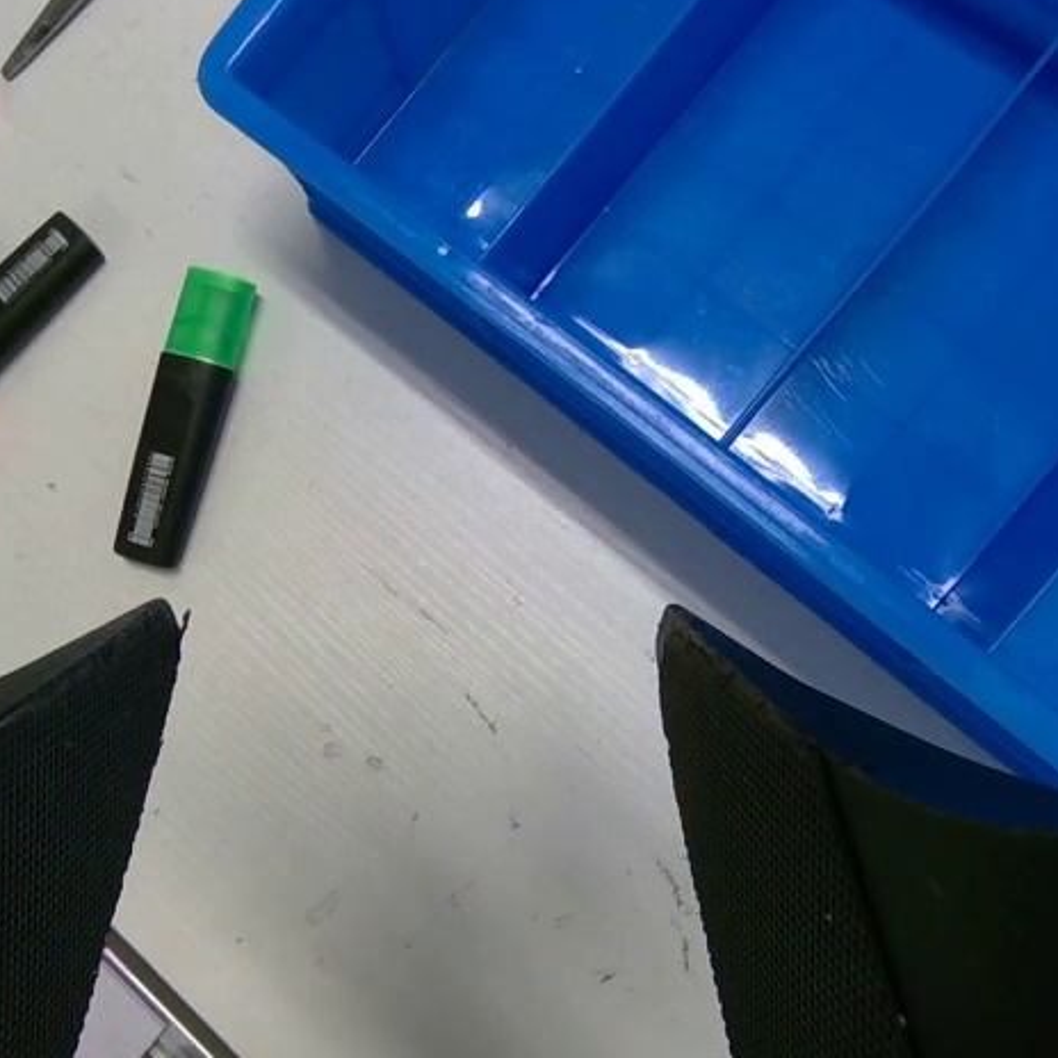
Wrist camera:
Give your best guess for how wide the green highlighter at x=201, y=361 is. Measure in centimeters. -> I'd estimate 2.7 centimeters.
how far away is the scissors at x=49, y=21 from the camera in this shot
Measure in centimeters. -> The depth is 34.5 centimeters.
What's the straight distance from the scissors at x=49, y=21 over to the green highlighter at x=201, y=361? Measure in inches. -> Somewhere around 6.3 inches.
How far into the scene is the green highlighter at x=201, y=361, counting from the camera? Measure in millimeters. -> It's roughly 308 millimeters from the lens.
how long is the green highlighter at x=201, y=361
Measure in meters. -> 0.104 meters end to end.
